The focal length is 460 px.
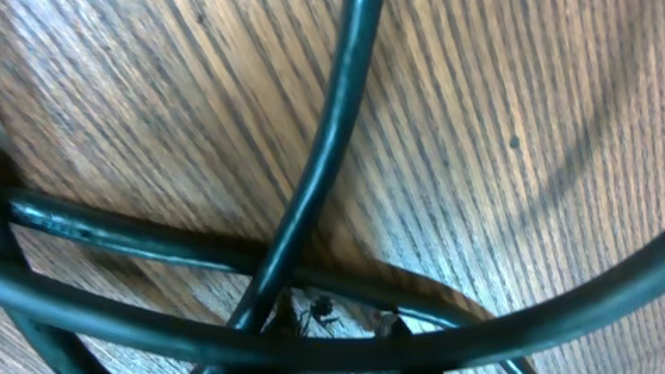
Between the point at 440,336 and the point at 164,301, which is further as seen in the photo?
the point at 164,301

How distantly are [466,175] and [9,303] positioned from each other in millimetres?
76

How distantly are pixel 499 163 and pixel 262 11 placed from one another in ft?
0.17

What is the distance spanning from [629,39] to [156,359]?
4.32 inches

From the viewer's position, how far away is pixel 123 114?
7.1 centimetres

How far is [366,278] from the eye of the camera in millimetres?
94

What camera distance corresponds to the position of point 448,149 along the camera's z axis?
83 mm

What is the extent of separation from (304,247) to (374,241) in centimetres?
1.4

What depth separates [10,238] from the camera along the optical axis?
0.07 m

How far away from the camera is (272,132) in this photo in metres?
0.08

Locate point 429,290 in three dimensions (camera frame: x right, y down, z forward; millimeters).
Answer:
(21, 22, 99)

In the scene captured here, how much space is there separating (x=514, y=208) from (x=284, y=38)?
0.186 feet

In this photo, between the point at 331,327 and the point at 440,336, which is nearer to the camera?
the point at 440,336

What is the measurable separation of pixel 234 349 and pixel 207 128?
34 mm

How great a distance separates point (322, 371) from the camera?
6.7 cm

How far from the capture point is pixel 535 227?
0.10 metres

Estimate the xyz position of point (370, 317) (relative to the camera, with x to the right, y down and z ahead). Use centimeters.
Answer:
(0.8, 2.8, 9.8)

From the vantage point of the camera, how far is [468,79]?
0.08 meters

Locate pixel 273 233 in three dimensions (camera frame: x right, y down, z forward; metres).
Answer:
(-0.011, 0.009, 0.085)

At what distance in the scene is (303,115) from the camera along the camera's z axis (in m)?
0.07

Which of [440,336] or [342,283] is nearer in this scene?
[440,336]
